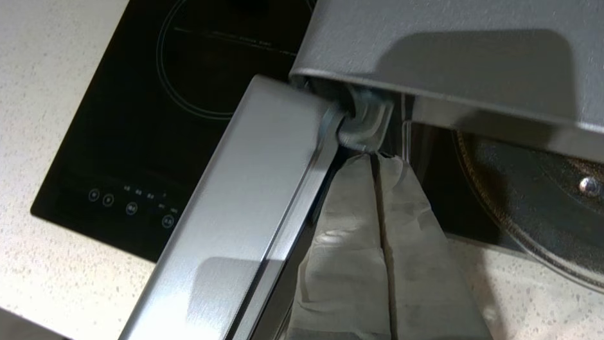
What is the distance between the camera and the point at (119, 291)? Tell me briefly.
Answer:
Maybe 0.413 metres.
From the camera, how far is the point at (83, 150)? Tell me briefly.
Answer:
Its depth is about 0.467 metres.
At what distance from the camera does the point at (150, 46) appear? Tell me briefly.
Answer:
Roughly 0.483 metres from the viewpoint.
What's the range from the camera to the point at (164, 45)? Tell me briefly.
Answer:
That's 0.478 metres.
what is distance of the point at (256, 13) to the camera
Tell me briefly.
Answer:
0.457 metres or so.
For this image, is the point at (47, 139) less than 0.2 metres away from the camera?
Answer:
No.
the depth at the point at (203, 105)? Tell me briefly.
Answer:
0.442 metres, roughly.
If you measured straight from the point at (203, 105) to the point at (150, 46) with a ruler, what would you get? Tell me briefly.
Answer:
About 0.106 metres, straight-line.
